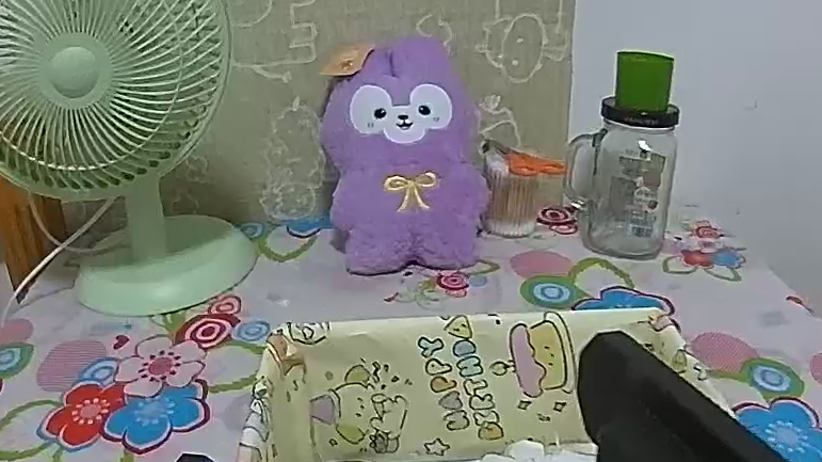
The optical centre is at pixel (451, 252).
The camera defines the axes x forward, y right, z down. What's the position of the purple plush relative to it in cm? 55.1, -5.4, -13.4
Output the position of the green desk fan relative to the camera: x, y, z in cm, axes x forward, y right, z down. 35.6, -24.2, -16.4
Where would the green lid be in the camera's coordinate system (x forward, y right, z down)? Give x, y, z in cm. 53.1, 15.5, -17.9
